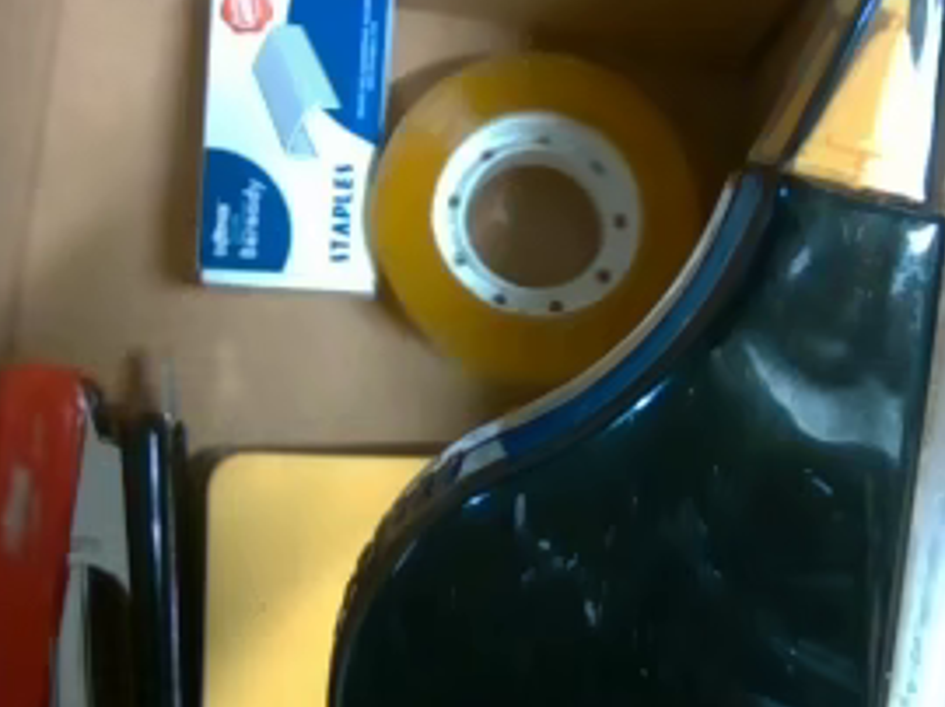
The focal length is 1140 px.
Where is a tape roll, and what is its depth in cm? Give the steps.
Position in the image: (537, 117)
Opposite edges: (418, 323), (643, 98)
Span in pixels = sqrt((643 - 418)**2 + (323 - 98)**2) = 318 px
True span ~ 5.4 cm
Depth = focal length * true span / span in pixels = 1140 * 5.4 / 318 = 19.4 cm
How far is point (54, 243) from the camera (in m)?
0.206
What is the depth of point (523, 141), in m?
0.196
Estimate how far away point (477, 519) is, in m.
0.073
